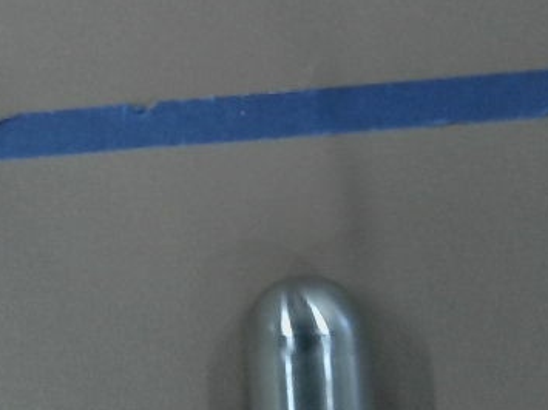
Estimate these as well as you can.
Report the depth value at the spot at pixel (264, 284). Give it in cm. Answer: 15.5 centimeters
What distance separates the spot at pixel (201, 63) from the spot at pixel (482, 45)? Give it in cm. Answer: 5.8 centimeters
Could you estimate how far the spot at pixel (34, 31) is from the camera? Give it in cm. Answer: 15.1 centimeters
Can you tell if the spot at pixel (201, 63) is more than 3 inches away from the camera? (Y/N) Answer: Y
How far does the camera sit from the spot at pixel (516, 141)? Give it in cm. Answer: 15.2 centimeters
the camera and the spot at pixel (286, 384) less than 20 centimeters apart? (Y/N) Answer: Y
